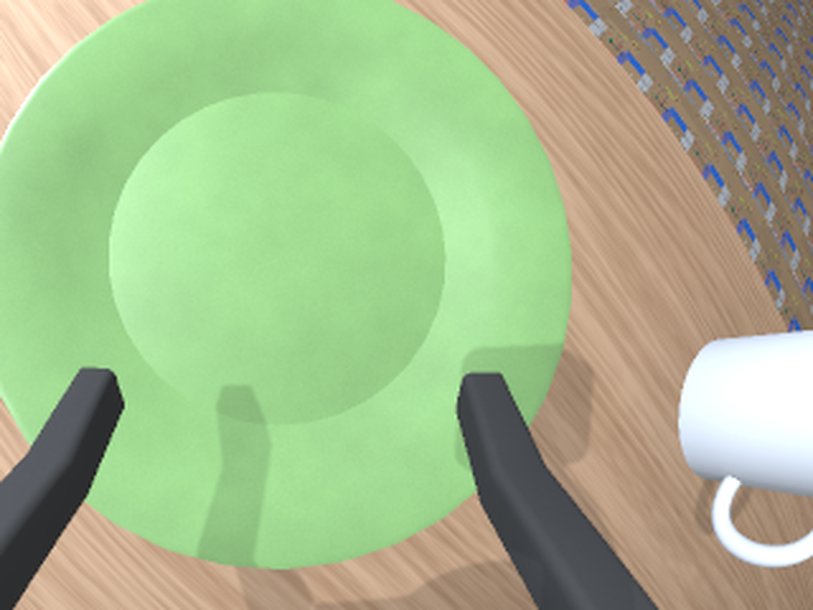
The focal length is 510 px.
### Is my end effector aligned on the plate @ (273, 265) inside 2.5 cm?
yes

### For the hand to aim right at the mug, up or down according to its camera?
down

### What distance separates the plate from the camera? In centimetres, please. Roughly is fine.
18 cm

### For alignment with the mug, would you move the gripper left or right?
right

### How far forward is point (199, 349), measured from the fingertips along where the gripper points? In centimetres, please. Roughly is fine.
5 cm

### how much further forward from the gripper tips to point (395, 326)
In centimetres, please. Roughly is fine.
7 cm

